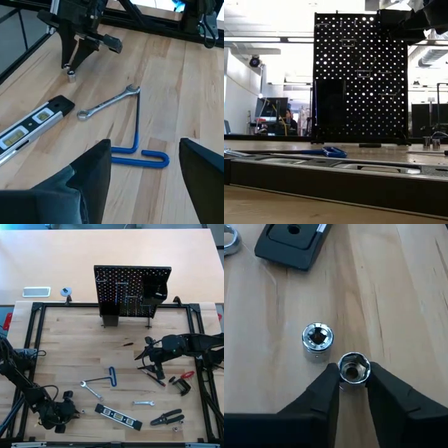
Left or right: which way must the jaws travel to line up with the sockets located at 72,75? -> Left.
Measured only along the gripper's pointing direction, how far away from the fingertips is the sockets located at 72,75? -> About 326 mm.
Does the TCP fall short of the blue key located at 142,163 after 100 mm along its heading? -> Yep.
